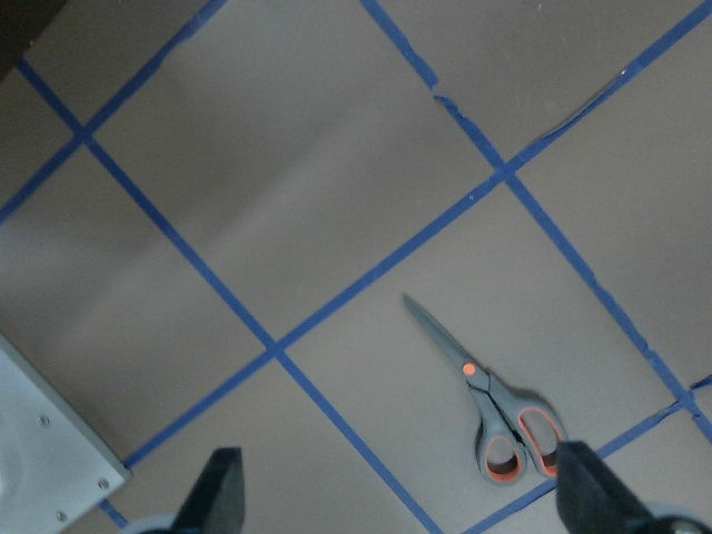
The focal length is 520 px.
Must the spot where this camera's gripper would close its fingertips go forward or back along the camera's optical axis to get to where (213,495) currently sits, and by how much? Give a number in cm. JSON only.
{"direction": "back", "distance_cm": 4.2}

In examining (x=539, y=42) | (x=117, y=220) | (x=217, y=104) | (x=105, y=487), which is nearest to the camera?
(x=539, y=42)

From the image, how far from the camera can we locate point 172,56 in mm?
386

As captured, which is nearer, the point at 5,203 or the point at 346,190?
the point at 346,190

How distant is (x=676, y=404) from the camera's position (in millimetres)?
390

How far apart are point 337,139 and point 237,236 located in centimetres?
10.9

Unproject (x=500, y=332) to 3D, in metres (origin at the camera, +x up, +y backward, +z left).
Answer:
(-0.048, -0.397, -0.109)

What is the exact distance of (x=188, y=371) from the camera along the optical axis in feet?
1.425

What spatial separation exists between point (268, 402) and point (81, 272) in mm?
189

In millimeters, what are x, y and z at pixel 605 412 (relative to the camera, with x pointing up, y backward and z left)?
(-111, -399, -192)

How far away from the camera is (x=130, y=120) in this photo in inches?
15.71

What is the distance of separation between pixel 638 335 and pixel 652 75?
185 millimetres

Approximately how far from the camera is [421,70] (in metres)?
0.367

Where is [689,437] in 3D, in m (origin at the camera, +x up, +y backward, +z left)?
(-0.130, -0.394, -0.254)

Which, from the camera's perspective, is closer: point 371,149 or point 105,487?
point 371,149

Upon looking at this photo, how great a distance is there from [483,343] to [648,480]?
0.171m

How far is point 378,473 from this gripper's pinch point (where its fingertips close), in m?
0.295

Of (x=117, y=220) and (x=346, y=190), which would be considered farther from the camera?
(x=117, y=220)

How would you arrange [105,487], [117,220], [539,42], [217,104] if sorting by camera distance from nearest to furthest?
[539,42] < [217,104] < [117,220] < [105,487]

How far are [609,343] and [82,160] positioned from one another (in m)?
0.432

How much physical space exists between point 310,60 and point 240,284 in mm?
178

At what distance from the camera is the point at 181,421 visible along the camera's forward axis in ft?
1.458

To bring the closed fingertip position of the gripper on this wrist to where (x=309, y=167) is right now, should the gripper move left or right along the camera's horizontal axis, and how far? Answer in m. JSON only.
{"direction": "left", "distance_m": 0.048}

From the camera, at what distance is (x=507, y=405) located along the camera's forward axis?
403 mm

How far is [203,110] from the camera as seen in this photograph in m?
0.391

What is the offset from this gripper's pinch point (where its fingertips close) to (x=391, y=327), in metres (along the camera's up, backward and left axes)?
(0.012, -0.246, -0.014)

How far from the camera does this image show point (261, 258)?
408 mm
